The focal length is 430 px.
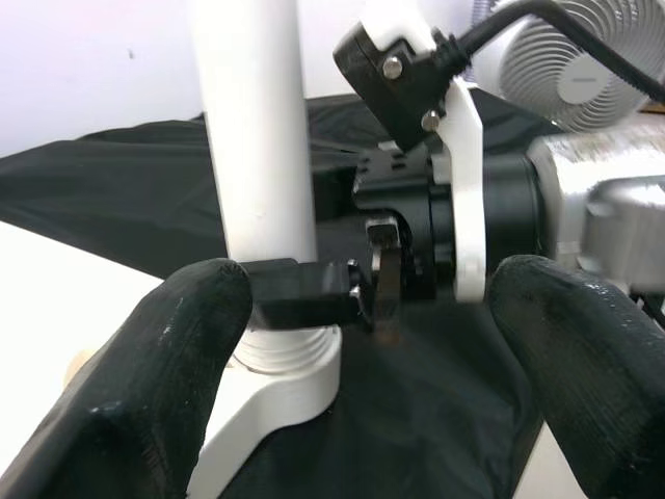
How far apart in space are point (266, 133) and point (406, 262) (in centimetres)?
7.9

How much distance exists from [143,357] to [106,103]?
585mm

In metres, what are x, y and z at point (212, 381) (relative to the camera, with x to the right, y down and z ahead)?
(-0.023, 0.024, 0.078)

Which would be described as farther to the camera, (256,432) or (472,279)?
(256,432)

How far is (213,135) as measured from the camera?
184 mm

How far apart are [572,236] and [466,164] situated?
4.7 centimetres

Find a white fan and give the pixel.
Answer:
(583,62)

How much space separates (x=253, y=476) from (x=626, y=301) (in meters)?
0.197

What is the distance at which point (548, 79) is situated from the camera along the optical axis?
1.795 feet

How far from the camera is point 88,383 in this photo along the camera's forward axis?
0.186 feet

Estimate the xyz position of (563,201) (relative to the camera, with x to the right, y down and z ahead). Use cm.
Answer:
(7.8, -1.7, 14.4)

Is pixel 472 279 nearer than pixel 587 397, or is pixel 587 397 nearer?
pixel 587 397

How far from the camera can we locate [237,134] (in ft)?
0.578

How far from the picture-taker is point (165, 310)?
6.9 cm

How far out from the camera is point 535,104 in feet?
1.869

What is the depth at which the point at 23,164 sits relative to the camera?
42.9cm

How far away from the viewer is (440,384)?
0.243m
